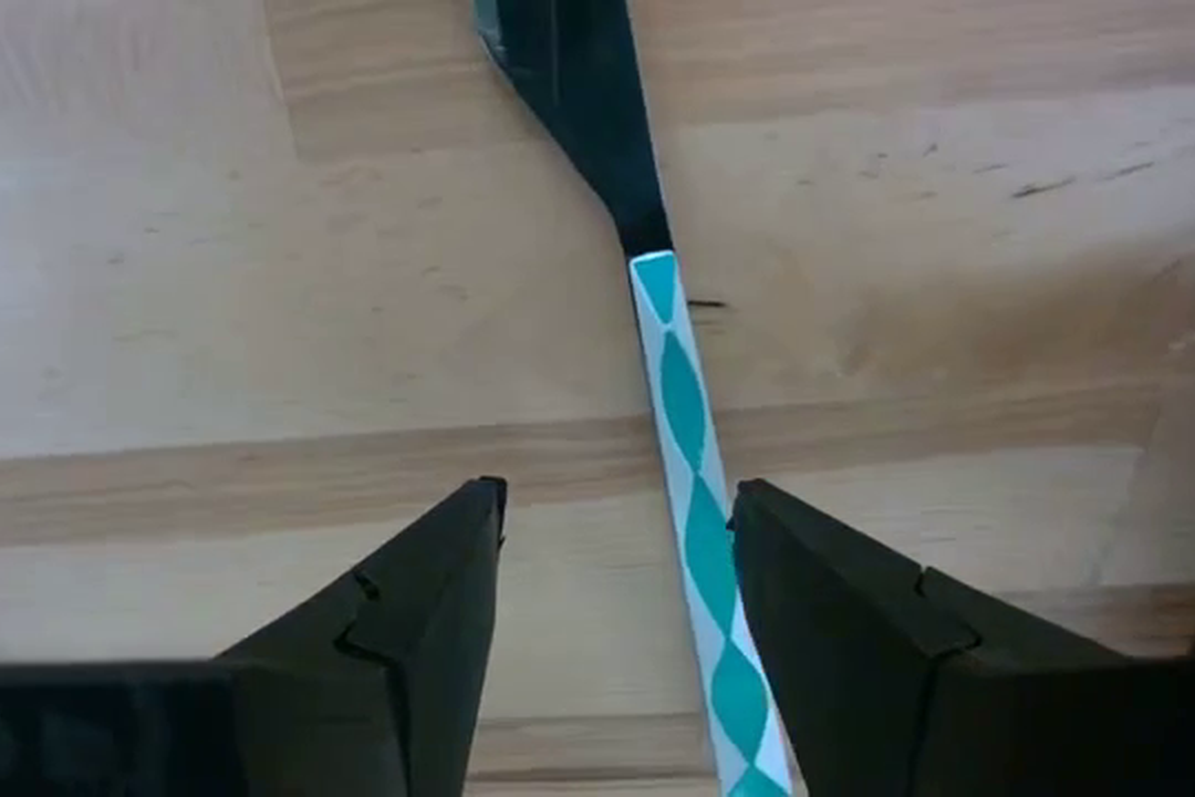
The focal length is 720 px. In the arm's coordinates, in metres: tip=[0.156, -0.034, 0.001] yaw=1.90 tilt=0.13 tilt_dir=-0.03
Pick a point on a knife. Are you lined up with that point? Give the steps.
Knife: pixel (669, 333)
Where the gripper would land: (629, 464)
Offset right in the picture: about 0.004 m
Offset up in the picture: about 0.028 m
Picture right, in the arm's axes = (cos(yaw), sin(yaw)) = (cos(1.90), sin(1.90)) = (-0.323, 0.946)
Picture up, in the arm's axes = (-sin(yaw), cos(yaw)) = (-0.946, -0.323)
Move = offset right * picture right + offset up * picture up = 0.004 * (-0.323, 0.946) + 0.028 * (-0.946, -0.323) = (-0.028, -0.005) m
Target = tip + move = (0.156, -0.034) + (-0.028, -0.005) = (0.128, -0.039) m
Distance to move = sqrt((-0.028)^2 + (-0.005)^2) = 0.028 m
Lined up (within 0.02 m)? 0.028 >= 0.02, so no
